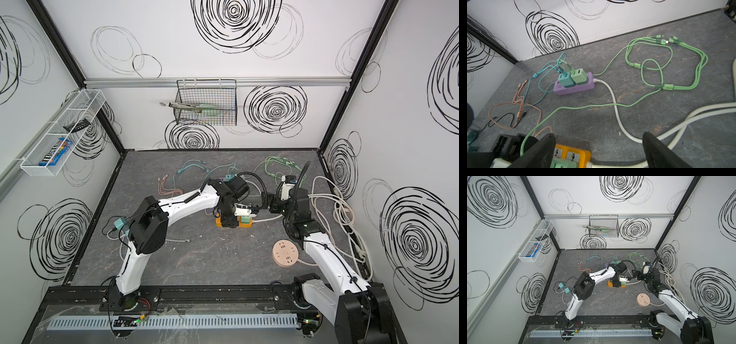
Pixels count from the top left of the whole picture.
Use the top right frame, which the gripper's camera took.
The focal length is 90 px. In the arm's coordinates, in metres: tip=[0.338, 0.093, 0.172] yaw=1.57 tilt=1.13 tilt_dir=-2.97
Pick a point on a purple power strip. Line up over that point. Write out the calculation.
Purple power strip: pixel (574, 87)
Going straight down, the gripper lands at: (622, 147)
Error right in the picture ~ -0.132 m
Error up in the picture ~ 0.170 m
Picture right, in the arm's axes = (cos(yaw), sin(yaw)) = (cos(1.57), sin(1.57)) = (0.001, 1.000)
Picture up, in the arm's axes = (-sin(yaw), cos(yaw)) = (-1.000, 0.001)
Move = error right * picture right + error up * picture up = -0.132 * (0.001, 1.000) + 0.170 * (-1.000, 0.001) = (-0.170, -0.132) m
Goal = tip + move = (0.338, 0.093) + (-0.170, -0.132) = (0.168, -0.039) m
Length of the move = sqrt((-0.170)**2 + (-0.132)**2) = 0.215 m
Lined up before moving (within 0.02 m)? 0.215 >= 0.02, so no
